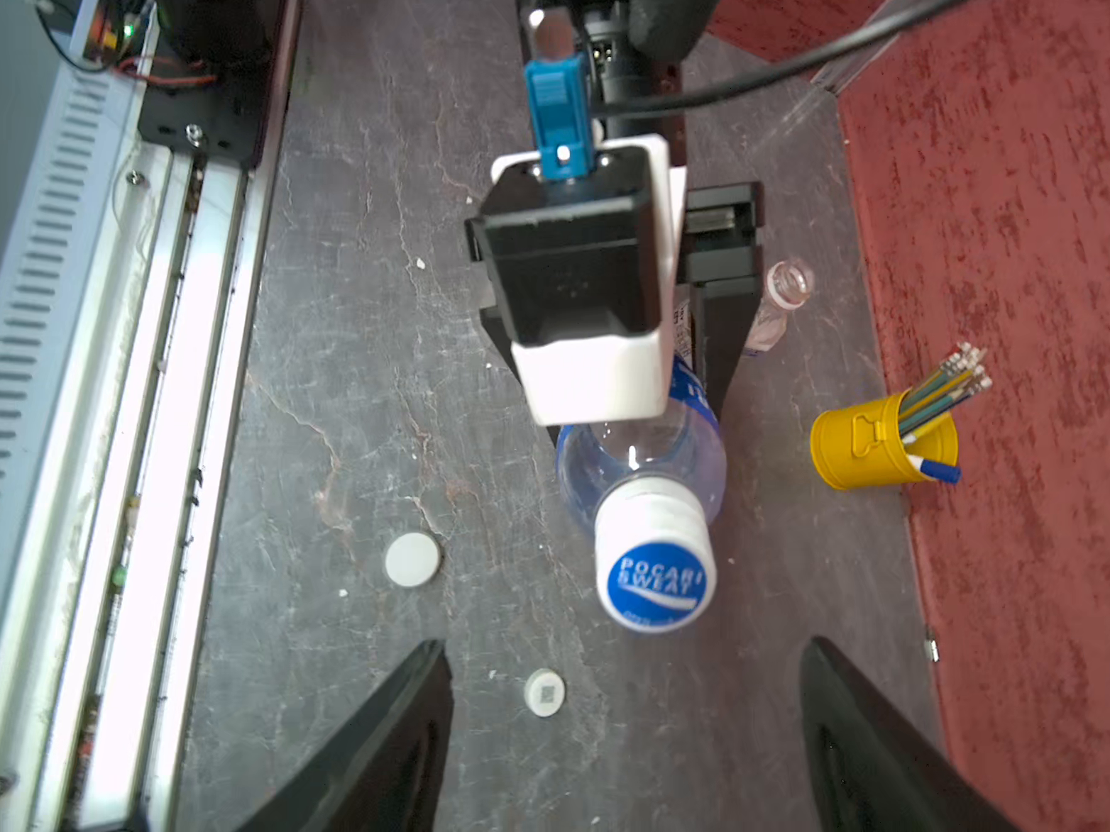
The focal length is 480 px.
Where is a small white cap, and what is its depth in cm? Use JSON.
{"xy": [412, 555], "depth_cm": 36.1}
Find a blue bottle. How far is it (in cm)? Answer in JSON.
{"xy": [639, 472], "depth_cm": 14.0}
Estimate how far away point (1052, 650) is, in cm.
50.1
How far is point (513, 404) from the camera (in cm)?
43.0
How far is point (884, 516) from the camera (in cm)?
60.2
